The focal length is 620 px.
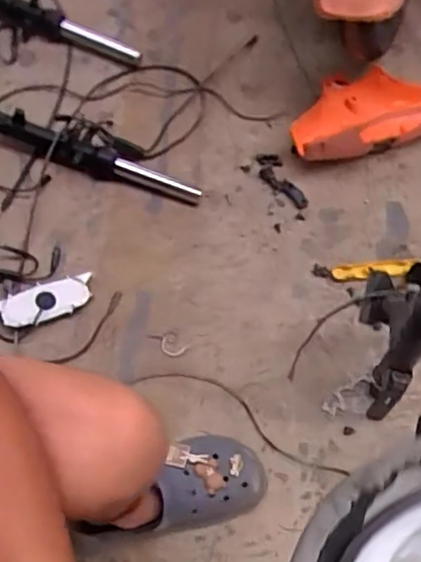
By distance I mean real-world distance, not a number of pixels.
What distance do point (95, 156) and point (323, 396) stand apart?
1.730 ft

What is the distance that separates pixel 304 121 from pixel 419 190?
0.771ft

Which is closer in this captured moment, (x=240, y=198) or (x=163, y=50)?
(x=240, y=198)

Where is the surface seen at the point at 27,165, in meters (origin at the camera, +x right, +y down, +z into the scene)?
(-0.295, -0.183, 1.037)

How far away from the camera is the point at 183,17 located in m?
1.238

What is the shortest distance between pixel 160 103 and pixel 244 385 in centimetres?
55.2

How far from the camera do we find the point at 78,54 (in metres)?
1.152

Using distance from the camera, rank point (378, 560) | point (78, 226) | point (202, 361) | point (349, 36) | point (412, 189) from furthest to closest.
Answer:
point (349, 36) > point (412, 189) > point (78, 226) > point (202, 361) > point (378, 560)

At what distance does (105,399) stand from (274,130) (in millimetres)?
815

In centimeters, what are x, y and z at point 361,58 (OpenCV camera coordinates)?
(29.3, -42.6, 125.8)

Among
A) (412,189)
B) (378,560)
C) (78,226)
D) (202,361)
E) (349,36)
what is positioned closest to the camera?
(378,560)

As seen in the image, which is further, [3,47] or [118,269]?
[3,47]

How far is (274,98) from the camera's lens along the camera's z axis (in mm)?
1186

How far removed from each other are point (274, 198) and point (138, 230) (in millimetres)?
239

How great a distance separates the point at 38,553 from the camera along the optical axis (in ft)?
1.092

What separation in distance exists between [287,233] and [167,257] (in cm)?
20.4

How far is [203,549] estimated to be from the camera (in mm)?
792

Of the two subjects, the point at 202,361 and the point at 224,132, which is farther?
the point at 224,132

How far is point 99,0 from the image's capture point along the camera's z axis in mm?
1216

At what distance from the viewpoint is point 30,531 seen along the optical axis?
33.7 centimetres

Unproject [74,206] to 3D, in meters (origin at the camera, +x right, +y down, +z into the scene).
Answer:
(-0.216, -0.116, 1.008)

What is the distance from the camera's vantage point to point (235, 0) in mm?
1313

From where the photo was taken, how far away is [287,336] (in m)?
0.943
